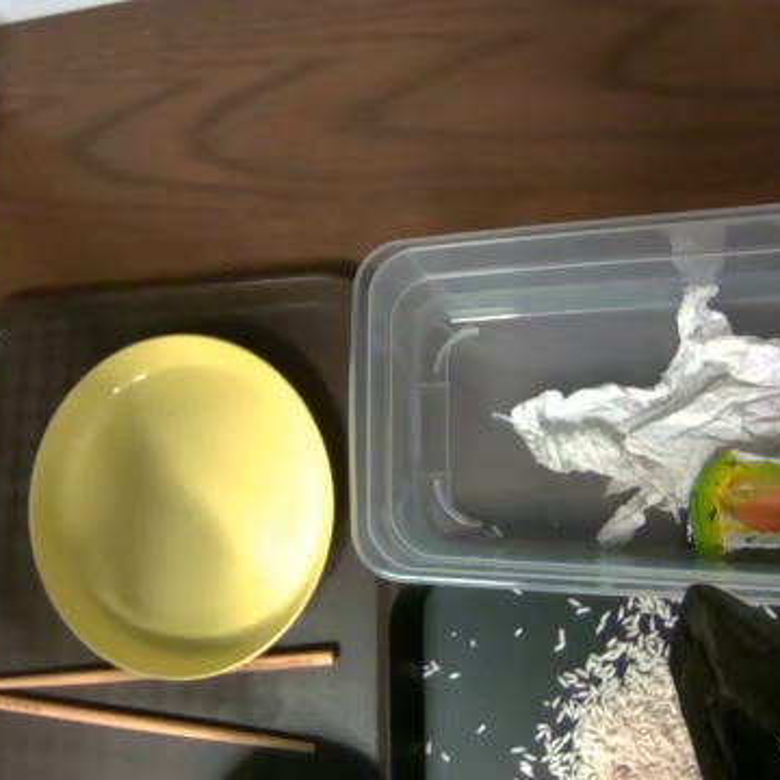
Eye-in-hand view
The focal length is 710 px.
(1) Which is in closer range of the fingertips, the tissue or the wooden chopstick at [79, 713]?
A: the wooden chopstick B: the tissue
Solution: B
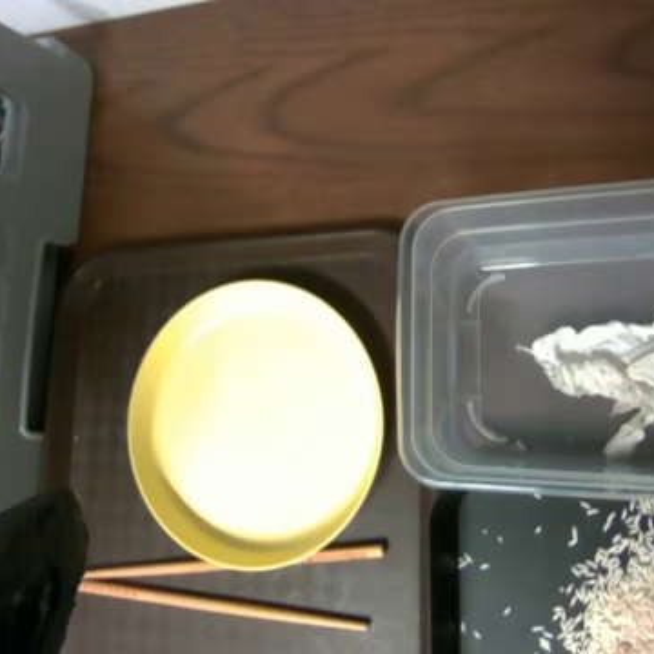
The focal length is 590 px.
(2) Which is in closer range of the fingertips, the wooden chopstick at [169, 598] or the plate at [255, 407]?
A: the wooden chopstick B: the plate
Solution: B
